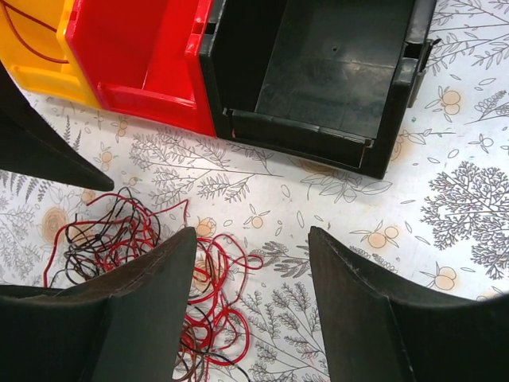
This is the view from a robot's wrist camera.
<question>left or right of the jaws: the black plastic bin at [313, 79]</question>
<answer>right</answer>
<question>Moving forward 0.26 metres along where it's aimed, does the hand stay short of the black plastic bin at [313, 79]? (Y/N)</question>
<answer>N</answer>
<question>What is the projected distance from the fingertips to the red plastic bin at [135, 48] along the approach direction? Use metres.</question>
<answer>0.195 metres</answer>
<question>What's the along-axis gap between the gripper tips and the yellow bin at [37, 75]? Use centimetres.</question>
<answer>19.1 centimetres</answer>
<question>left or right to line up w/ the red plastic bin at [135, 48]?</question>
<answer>left</answer>
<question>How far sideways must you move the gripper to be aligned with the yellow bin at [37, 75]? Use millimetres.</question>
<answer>left by 204 millimetres</answer>
